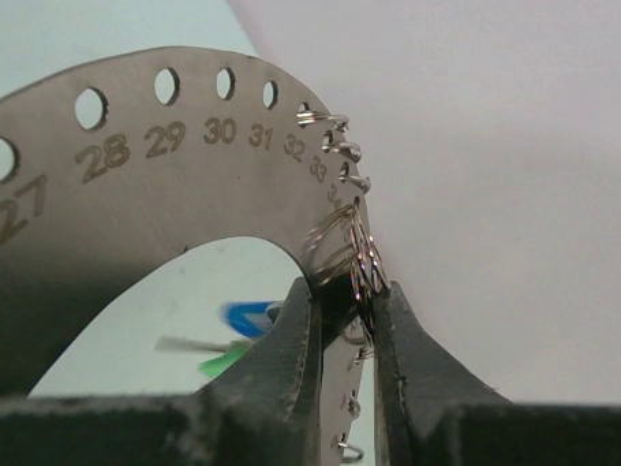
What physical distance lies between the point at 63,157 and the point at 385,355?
59mm

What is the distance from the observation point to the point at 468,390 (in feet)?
0.254

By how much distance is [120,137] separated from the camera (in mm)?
99

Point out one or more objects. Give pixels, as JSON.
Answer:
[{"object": "keyring", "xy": [112, 164]}]

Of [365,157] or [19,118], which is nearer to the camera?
[19,118]

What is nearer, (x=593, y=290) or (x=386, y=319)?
(x=386, y=319)

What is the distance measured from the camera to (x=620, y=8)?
18.88 inches

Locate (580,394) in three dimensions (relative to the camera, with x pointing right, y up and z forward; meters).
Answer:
(0.296, -0.176, 0.622)

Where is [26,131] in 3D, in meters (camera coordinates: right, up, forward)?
(-0.042, 0.015, 0.090)

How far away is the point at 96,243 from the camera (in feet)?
0.327

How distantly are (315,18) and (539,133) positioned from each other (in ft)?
0.952

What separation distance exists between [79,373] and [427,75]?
1.419 ft

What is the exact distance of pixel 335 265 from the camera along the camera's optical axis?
137mm

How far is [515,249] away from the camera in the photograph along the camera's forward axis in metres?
0.615

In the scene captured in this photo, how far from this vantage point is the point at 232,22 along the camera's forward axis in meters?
0.736

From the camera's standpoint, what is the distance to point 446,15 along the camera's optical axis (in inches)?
22.72

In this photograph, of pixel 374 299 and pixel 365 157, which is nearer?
pixel 374 299

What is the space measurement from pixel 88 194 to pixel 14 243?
13 mm
